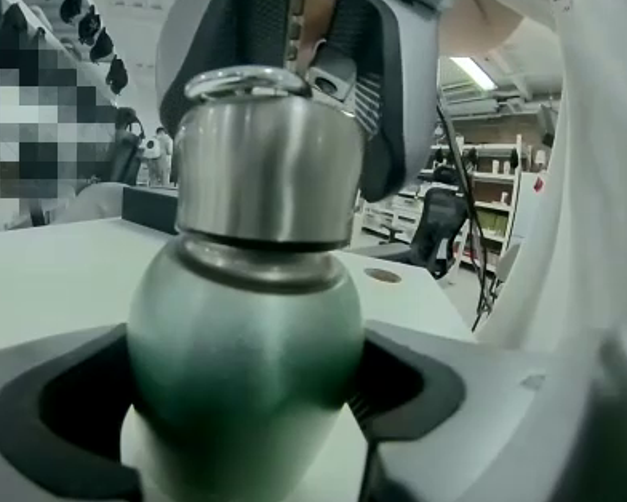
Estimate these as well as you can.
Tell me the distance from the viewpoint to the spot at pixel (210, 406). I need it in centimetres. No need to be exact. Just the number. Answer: 8
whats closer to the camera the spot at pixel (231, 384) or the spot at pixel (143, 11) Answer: spot at pixel (231, 384)
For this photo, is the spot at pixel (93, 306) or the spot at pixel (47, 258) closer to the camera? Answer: spot at pixel (93, 306)
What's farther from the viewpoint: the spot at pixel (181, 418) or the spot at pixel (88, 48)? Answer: spot at pixel (88, 48)
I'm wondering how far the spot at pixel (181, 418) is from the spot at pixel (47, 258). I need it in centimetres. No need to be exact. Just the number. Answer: 28
